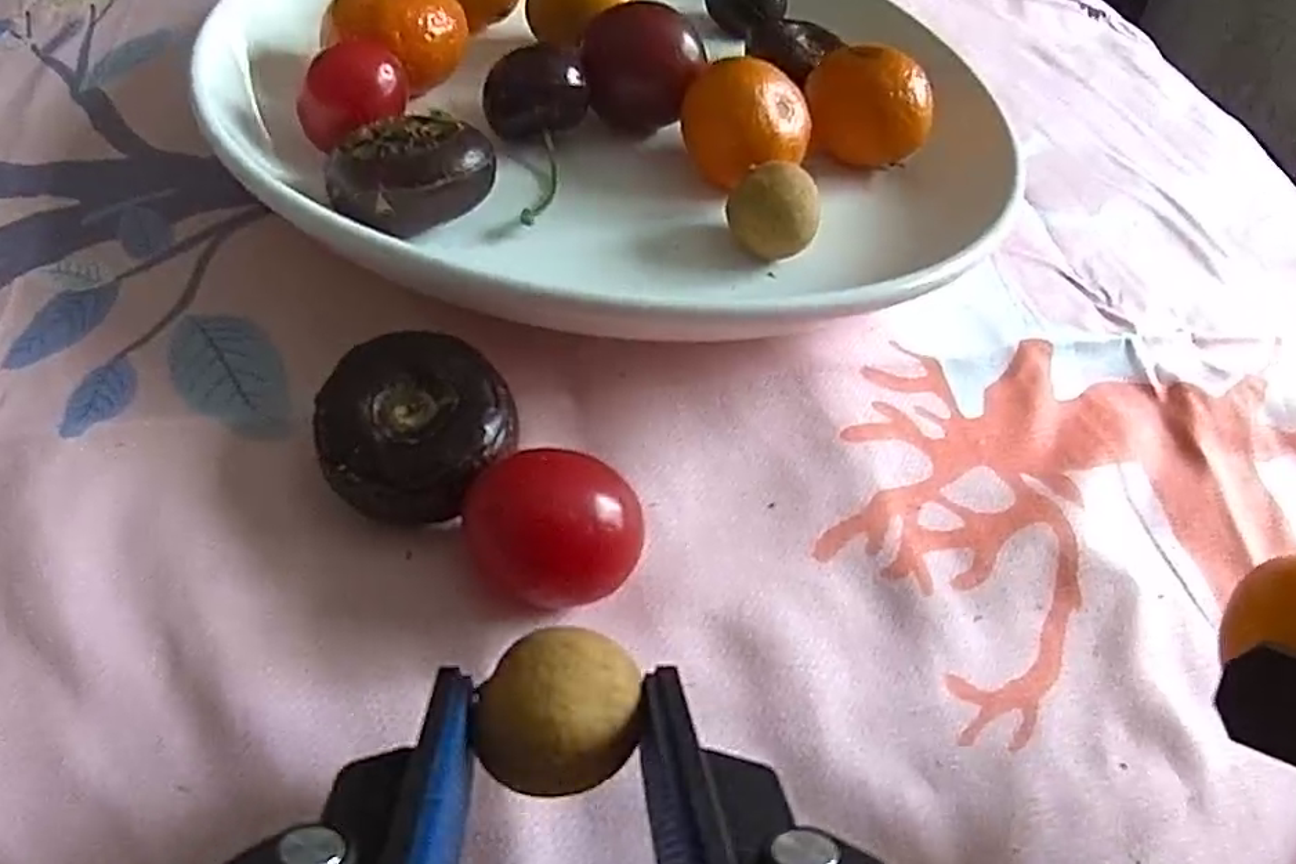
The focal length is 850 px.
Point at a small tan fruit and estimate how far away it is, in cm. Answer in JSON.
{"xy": [557, 711], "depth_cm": 11.2}
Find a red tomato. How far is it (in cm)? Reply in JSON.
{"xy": [554, 527], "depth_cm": 14.5}
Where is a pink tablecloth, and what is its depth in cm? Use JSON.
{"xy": [29, 649], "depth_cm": 14.2}
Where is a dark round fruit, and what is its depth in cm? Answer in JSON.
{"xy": [416, 444], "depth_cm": 15.8}
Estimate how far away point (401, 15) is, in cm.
21.8
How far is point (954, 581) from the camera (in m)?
0.170
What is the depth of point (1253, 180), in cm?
29.8
